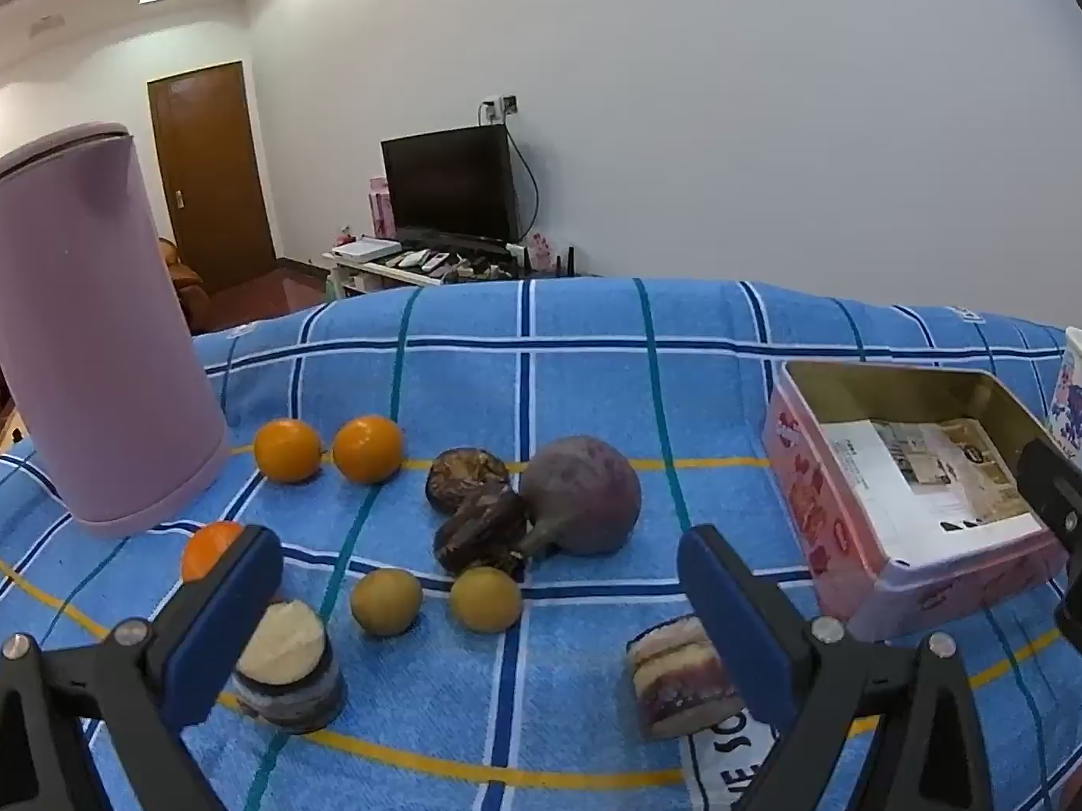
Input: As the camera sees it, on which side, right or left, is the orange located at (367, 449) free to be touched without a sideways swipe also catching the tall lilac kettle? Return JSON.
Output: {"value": "right"}
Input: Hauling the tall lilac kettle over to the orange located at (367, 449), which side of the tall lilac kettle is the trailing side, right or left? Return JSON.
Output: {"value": "left"}
